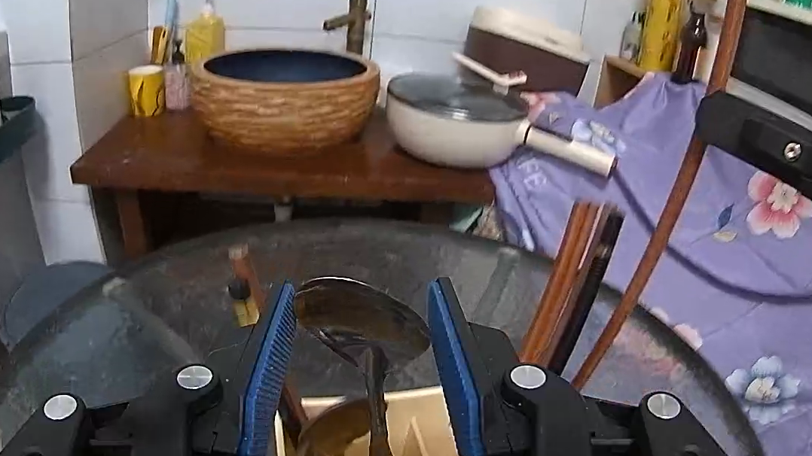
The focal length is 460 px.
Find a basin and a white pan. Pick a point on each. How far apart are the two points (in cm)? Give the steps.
Basin: at (261, 101), depth ≈ 76.0 cm
White pan: at (446, 122), depth ≈ 79.1 cm
Gap across the image ≈ 31.6 cm
Depth gap = 79.1 - 76.0 = 3.1 cm
Total distance = √(gap across the image² + depth gap²) = √(31.6² + 3.1²) = 31.8 cm
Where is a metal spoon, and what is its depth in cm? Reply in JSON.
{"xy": [370, 329], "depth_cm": 15.4}
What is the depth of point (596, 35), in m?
1.194
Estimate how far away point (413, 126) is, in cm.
82.8
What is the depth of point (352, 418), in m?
0.196
